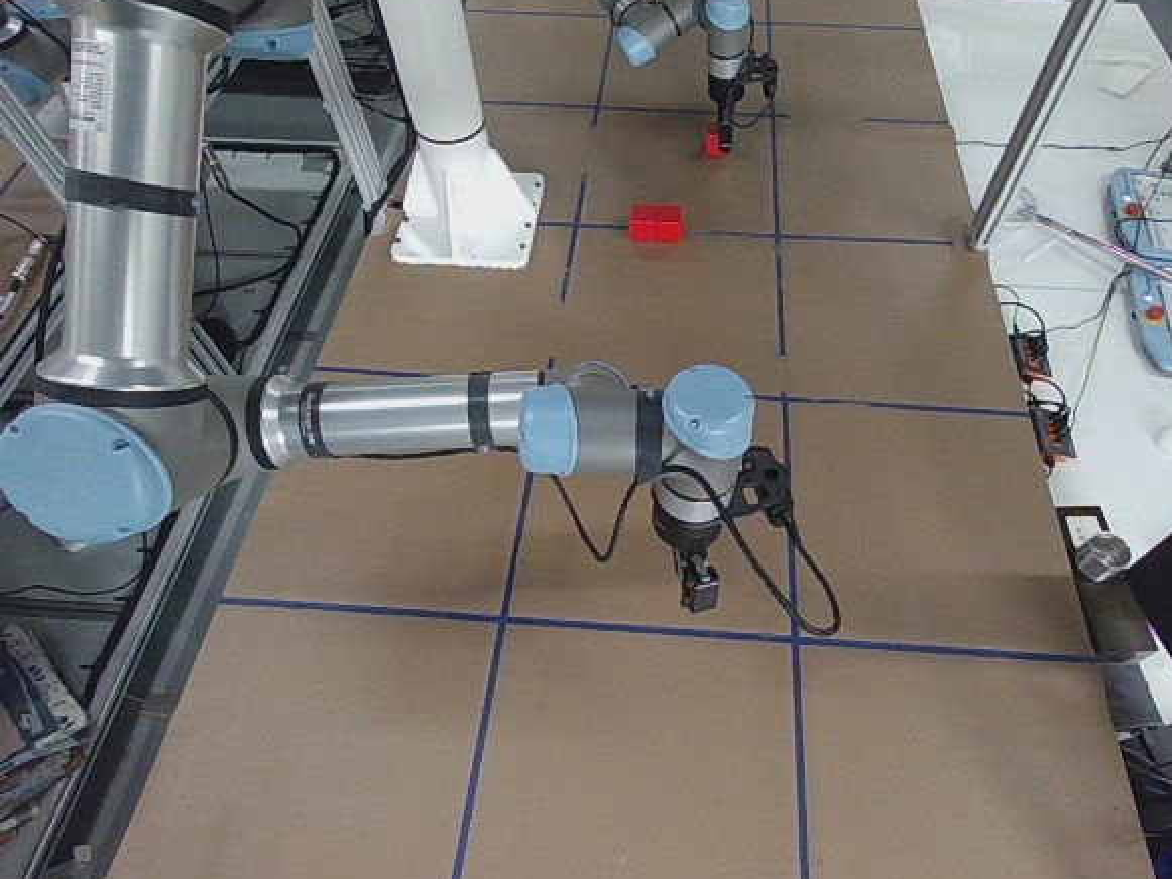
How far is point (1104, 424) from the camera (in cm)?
133.5
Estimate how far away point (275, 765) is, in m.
0.921
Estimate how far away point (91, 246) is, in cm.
55.5
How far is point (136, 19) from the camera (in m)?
0.523
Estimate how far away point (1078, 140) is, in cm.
182.0
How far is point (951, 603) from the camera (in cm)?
103.6
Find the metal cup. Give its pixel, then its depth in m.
(1102, 555), 1.089 m
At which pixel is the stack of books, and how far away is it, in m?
(43, 732), 1.521 m
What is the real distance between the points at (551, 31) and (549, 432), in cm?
163.5
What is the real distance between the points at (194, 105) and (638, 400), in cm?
40.7
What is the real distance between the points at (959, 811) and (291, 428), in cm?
86.8
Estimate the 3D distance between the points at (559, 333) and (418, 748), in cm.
69.5
